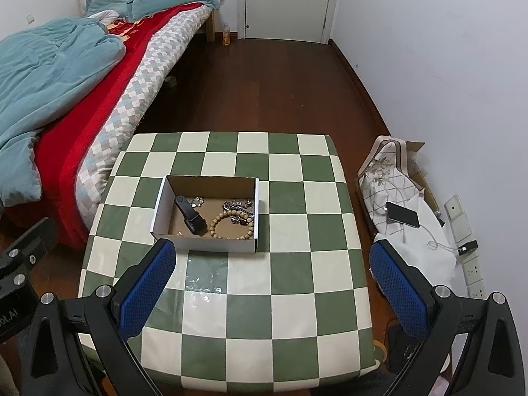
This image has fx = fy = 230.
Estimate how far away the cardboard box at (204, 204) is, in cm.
42.3
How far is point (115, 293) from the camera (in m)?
0.064
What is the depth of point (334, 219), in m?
0.469
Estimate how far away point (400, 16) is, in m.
0.937
